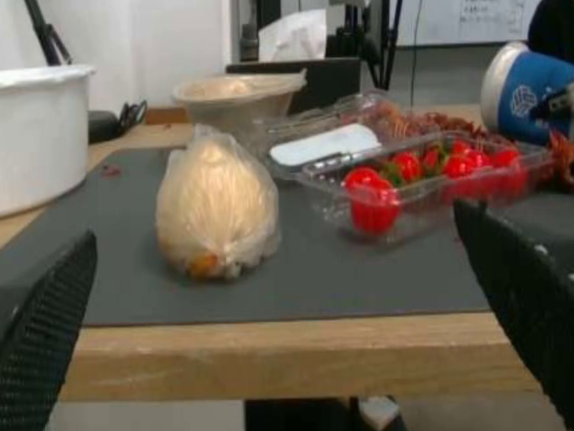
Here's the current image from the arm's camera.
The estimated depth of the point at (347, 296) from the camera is 248 mm.
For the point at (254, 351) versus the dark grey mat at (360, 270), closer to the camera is the point at (254, 351).
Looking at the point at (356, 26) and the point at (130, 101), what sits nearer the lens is the point at (130, 101).
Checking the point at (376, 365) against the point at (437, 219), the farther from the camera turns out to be the point at (437, 219).
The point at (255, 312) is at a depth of 234 mm.
